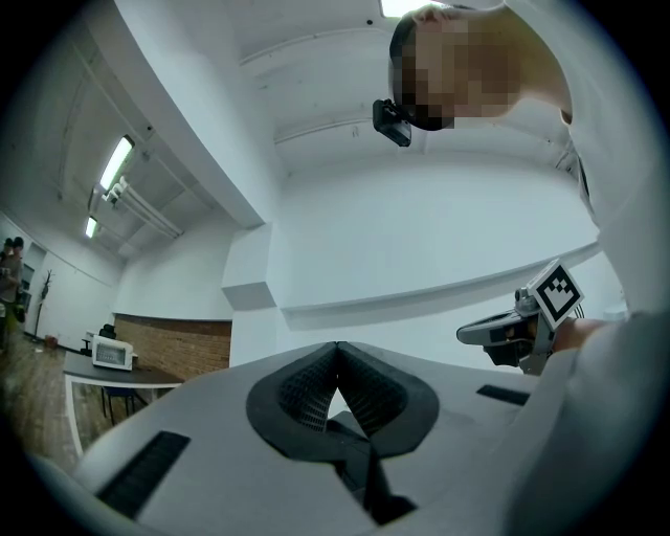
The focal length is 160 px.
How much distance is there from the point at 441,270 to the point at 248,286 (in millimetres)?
1314

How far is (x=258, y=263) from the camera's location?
1.068 meters

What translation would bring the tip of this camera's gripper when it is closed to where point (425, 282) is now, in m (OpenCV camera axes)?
(0.565, 0.051, 0.827)

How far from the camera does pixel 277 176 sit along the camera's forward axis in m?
1.623

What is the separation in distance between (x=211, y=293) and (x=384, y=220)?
179.1 centimetres

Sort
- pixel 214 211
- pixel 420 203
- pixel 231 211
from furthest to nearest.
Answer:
pixel 214 211
pixel 420 203
pixel 231 211

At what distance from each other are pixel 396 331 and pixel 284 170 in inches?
82.49

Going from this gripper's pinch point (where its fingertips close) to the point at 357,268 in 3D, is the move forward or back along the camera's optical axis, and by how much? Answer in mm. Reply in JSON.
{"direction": "forward", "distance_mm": 979}

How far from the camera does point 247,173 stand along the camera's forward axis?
105.9cm

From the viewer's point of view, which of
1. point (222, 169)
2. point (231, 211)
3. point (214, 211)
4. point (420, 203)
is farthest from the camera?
point (214, 211)

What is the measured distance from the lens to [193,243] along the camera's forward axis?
1882mm

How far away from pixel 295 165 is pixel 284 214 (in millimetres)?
797

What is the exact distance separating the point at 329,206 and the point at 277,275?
78.8 centimetres

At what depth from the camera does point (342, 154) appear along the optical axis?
1.702m

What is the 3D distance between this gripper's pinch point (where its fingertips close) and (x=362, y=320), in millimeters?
1026

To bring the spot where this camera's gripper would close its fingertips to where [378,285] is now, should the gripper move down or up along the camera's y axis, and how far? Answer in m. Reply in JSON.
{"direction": "down", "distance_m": 0.072}

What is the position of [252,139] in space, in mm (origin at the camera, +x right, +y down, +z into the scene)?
(-759, -1151, 1118)

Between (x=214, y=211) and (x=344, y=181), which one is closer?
(x=344, y=181)

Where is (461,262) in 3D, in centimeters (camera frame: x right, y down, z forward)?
(86.6, -2.6, 93.5)

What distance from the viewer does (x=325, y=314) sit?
114.7 centimetres

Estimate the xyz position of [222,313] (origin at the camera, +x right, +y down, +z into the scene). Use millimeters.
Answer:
(-1037, 435, 1234)

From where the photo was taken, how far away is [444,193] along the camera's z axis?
4.047 ft

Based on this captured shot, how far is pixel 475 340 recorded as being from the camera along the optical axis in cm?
16.9

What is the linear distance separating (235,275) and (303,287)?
0.527m

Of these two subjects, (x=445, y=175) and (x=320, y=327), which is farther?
(x=445, y=175)

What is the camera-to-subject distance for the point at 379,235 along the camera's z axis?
1173 mm

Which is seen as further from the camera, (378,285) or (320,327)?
(320,327)
